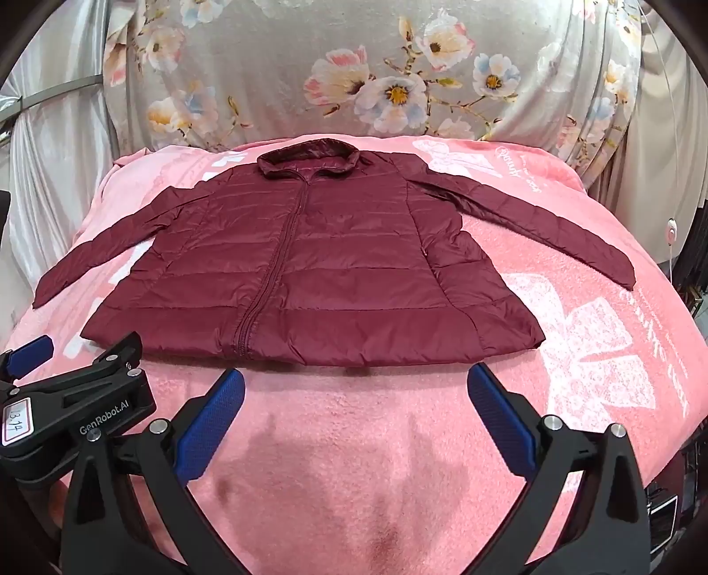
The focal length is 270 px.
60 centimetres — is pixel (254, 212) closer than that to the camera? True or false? true
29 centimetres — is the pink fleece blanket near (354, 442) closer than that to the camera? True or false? true
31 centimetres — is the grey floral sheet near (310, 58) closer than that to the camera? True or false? false
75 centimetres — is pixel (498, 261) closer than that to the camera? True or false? true
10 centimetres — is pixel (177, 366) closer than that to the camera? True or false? false
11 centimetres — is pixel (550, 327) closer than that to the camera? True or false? false
